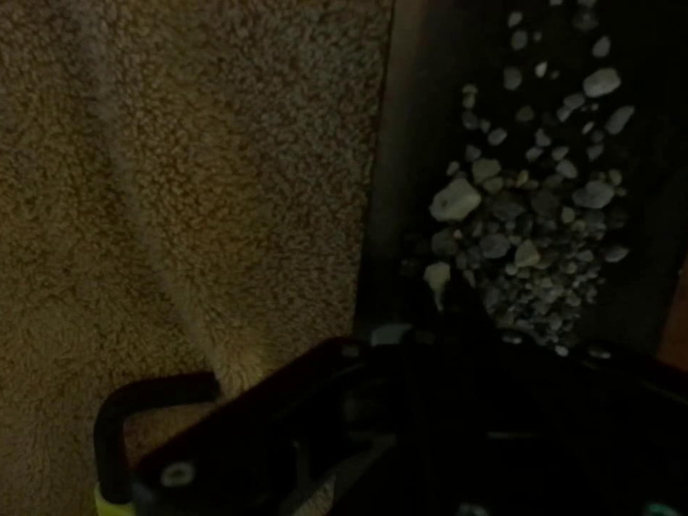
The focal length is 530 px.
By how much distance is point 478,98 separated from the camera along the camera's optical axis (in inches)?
6.17

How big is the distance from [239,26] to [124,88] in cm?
4.1

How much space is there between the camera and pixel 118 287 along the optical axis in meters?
0.18

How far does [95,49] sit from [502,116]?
126mm

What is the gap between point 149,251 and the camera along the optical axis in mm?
181

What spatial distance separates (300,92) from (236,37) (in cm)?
2.5

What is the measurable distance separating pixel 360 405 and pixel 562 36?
0.12m

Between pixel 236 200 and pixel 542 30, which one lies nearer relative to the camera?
pixel 542 30

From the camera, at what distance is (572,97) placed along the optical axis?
157mm

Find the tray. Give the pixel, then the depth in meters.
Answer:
[680, 144], 0.160 meters

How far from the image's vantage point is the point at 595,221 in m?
0.17

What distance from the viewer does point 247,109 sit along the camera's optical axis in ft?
0.55

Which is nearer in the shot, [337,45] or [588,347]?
[588,347]

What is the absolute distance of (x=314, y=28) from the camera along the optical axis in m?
0.16

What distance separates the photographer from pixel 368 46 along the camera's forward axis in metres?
0.16

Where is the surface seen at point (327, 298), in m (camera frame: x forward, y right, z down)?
(0.186, -0.006, 0.014)

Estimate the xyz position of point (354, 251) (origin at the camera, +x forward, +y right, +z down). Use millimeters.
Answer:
(181, 4, -2)

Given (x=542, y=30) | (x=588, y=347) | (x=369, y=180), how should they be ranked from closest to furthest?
(x=588, y=347), (x=542, y=30), (x=369, y=180)
